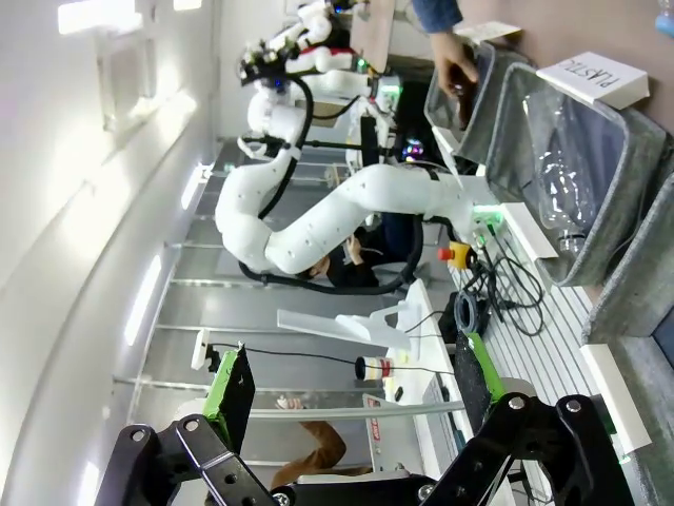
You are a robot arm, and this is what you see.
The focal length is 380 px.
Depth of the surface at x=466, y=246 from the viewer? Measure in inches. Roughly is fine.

Roughly 42 inches.

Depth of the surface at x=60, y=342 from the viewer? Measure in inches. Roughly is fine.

Roughly 70 inches.

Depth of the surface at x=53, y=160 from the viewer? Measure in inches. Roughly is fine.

Roughly 64 inches.

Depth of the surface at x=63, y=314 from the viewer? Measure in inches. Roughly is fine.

Roughly 71 inches.

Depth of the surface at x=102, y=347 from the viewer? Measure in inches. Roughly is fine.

Roughly 89 inches.

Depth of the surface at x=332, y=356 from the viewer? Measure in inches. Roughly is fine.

Roughly 124 inches.

